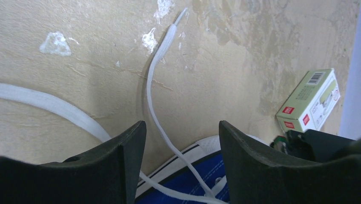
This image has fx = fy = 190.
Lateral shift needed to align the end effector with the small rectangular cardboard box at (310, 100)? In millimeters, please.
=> 178 mm right.
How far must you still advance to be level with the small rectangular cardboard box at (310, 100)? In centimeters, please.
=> 8.3 cm.
